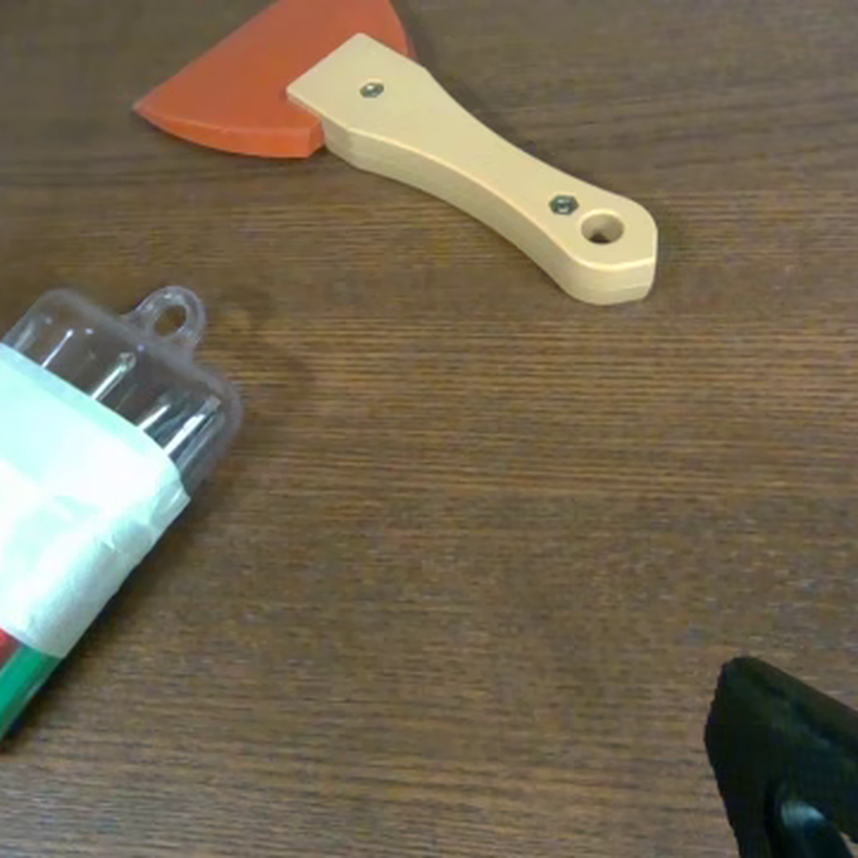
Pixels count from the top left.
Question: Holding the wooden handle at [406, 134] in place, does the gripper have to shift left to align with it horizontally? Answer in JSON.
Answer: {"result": false}

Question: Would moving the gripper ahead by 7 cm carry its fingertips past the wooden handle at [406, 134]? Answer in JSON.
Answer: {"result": false}

